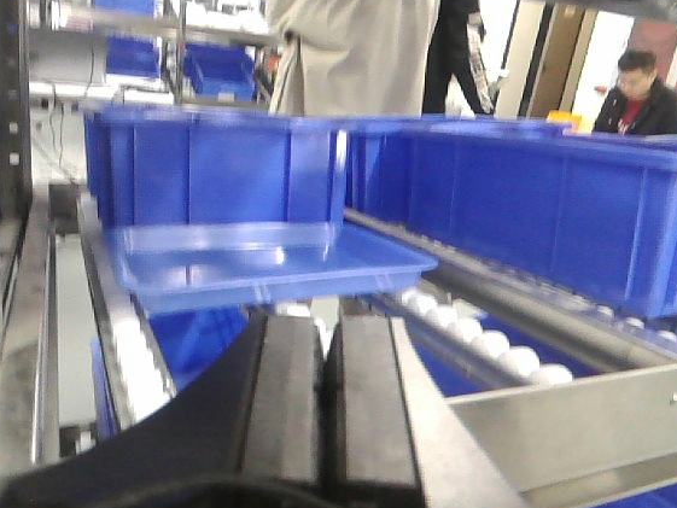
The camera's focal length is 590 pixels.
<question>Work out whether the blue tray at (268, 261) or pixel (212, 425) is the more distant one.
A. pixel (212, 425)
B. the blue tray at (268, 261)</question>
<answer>B.</answer>
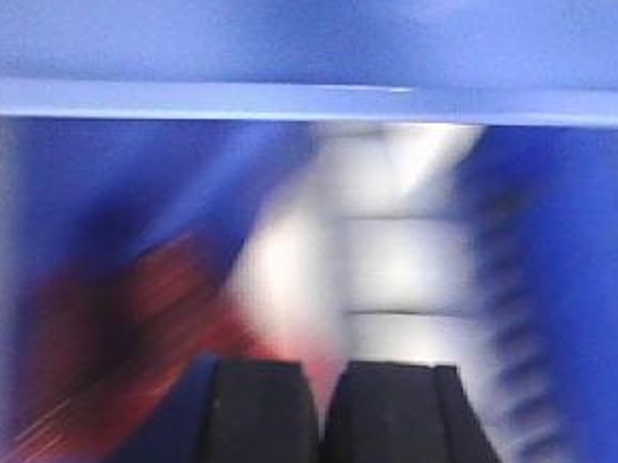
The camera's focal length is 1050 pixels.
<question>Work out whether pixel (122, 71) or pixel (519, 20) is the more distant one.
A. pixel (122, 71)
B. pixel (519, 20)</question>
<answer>B.</answer>
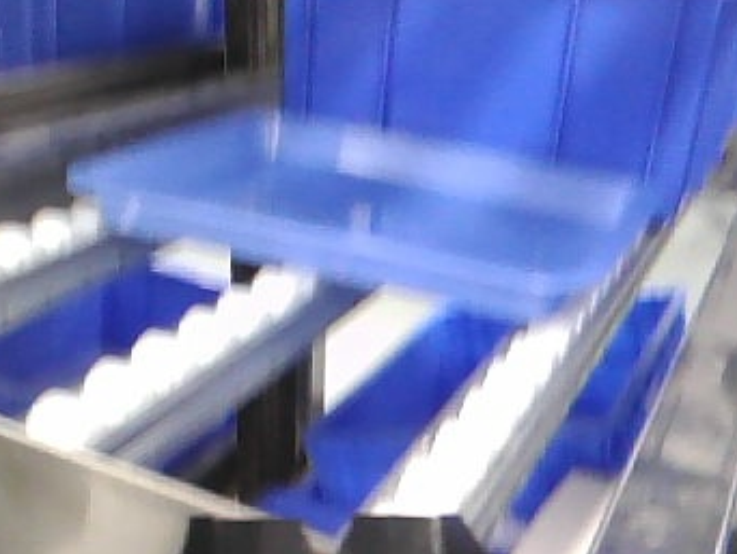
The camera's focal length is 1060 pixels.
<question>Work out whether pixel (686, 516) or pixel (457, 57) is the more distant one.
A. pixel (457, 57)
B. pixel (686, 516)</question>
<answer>A.</answer>
